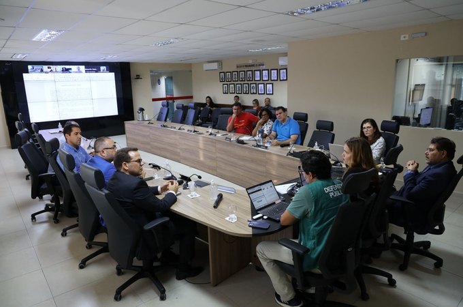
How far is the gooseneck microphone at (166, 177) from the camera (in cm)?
337.5
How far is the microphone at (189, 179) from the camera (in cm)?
311.1
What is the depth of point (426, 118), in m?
5.064
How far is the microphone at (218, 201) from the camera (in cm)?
266.6
